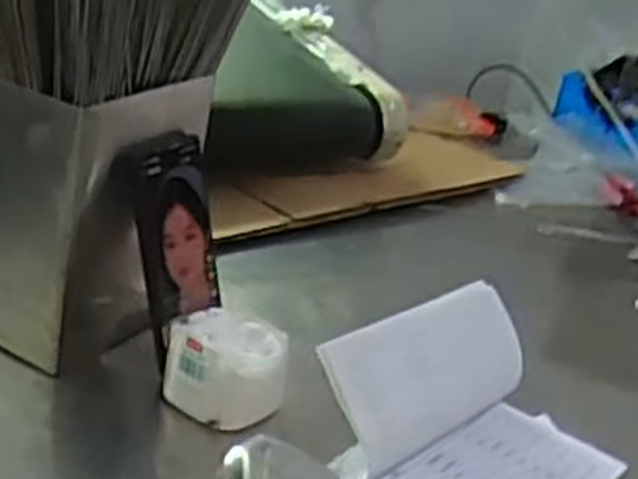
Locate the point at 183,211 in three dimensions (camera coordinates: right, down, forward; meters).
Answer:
(-0.099, -0.020, 0.713)

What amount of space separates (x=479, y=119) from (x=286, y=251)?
55.9 cm

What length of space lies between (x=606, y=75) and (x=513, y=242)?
42.9 cm

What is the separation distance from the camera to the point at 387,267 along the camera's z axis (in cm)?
101.8

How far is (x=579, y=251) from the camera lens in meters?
1.142

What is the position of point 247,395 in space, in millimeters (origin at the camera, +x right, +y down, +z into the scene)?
(-49, 104, 656)

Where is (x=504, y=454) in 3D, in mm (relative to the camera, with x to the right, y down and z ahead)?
(122, 147, 696)

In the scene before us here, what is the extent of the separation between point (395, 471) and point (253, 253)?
35.6 cm

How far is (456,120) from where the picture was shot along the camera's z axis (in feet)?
4.682

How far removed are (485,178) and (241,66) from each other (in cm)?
35.9

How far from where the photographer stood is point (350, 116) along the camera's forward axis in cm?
114.0

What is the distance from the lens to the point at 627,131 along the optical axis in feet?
4.688

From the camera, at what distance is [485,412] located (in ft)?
2.368

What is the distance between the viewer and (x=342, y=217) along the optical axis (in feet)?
3.489

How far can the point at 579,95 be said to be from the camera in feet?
4.909

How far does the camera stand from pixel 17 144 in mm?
642

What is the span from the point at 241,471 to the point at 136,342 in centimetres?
18.1

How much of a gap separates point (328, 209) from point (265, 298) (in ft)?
0.632
